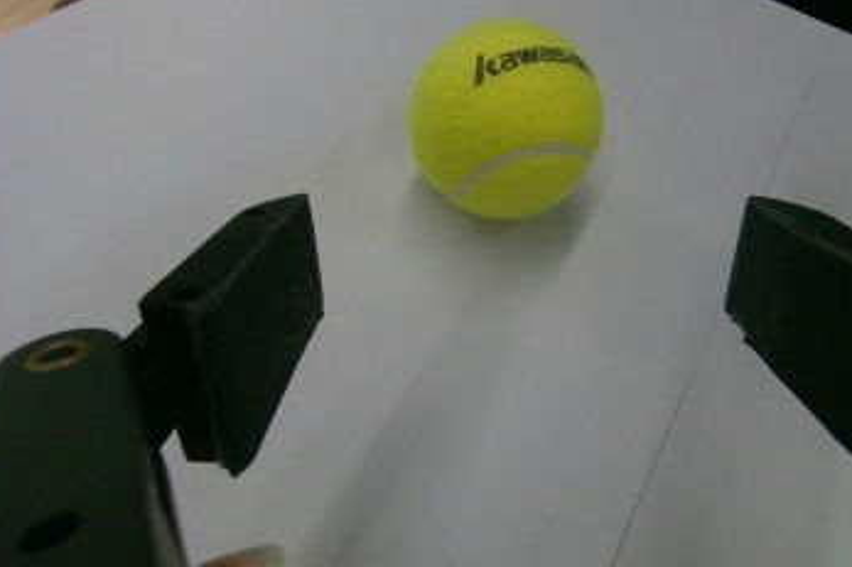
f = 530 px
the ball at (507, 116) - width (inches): 2.5
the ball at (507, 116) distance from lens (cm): 15.8
